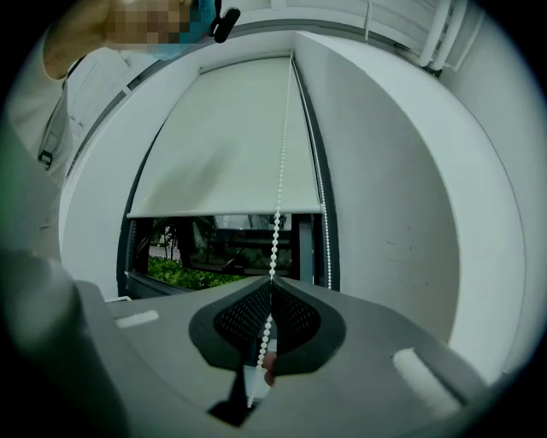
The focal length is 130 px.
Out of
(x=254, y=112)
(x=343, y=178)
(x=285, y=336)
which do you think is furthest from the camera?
(x=254, y=112)

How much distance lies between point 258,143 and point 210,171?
0.157 meters

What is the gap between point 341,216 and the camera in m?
0.250

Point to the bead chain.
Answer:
(275,233)

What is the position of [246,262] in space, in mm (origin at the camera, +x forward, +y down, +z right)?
(623, 232, -137)

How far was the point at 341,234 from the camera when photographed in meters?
0.249

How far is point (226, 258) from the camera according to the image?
2.067 ft

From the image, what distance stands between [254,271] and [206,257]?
0.273 meters

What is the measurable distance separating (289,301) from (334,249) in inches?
8.49

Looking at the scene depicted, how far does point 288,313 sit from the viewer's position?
3.15 inches

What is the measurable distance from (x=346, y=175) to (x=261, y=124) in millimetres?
317

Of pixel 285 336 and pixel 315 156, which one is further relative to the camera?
pixel 315 156

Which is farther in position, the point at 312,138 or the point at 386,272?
the point at 312,138

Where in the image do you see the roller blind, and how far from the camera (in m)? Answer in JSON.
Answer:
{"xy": [226, 138], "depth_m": 0.357}

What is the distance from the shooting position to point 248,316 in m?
0.073

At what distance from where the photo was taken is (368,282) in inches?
5.57

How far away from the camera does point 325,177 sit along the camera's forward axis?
0.995 feet

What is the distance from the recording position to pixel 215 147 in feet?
1.147

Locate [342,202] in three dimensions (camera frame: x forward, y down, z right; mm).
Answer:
(243, -28, 138)
